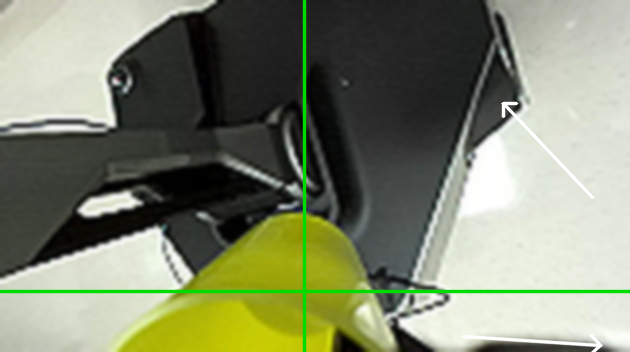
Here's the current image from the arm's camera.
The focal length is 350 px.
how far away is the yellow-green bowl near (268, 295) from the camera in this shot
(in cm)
10.6cm.

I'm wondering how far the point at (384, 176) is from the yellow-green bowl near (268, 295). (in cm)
34.3cm.

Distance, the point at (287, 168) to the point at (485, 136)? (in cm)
27.0cm.

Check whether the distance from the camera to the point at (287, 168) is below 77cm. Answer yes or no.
Yes.

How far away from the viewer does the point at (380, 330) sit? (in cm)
9.7cm.

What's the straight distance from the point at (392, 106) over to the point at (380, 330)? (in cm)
36.2cm.

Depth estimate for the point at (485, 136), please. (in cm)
46.9cm.

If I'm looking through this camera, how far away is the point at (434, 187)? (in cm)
40.8cm.

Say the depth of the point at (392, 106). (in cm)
42.6cm.

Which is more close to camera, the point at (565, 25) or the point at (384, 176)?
The point at (384, 176).

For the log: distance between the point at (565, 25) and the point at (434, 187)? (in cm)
43.2cm.

